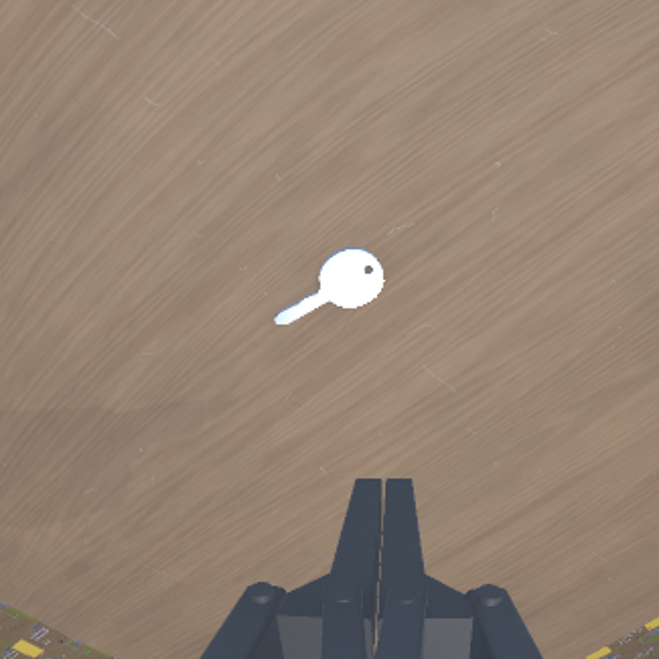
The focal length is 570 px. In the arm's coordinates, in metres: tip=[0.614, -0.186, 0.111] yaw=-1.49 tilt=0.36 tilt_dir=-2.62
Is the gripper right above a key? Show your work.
Key: pixel (339, 282)
Where the gripper would land: (349, 307)
Gap right in the picture ≈ -0.003 m
Gap up in the picture ≈ 0.011 m
Picture right, in the arm's axes = (cos(yaw), sin(yaw)) = (cos(-1.49), sin(-1.49)) = (0.081, -0.997)
Picture up, in the arm's axes = (-sin(yaw), cos(yaw)) = (0.997, 0.081)
Move = gap right × picture right + gap up × picture up = -0.003 × (0.081, -0.997) + 0.011 × (0.997, 0.081) = (0.011, 0.004) m
Goal = tip + move = (0.614, -0.186) + (0.011, 0.004) = (0.625, -0.182) m
Length of the move = √(0.011² + 0.004²) = 0.012 m
Lined up (within 0.02 m)? 0.012 < 0.02, so yes
